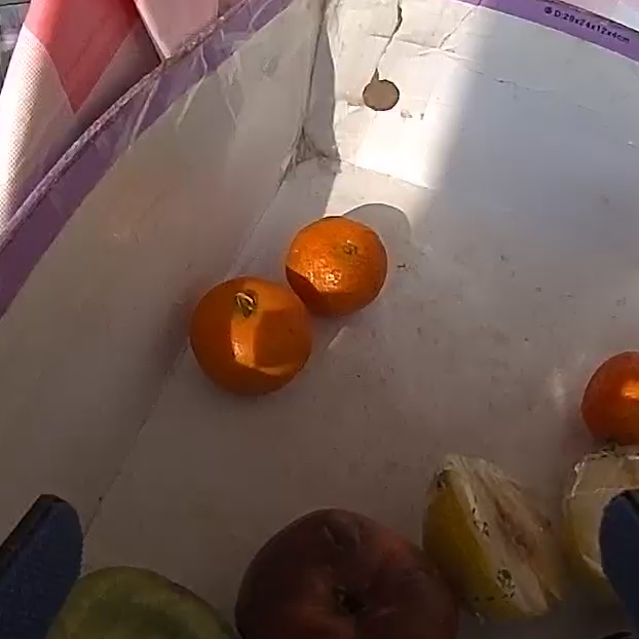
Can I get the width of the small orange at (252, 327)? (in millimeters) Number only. 43
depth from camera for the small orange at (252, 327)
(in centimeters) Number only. 22
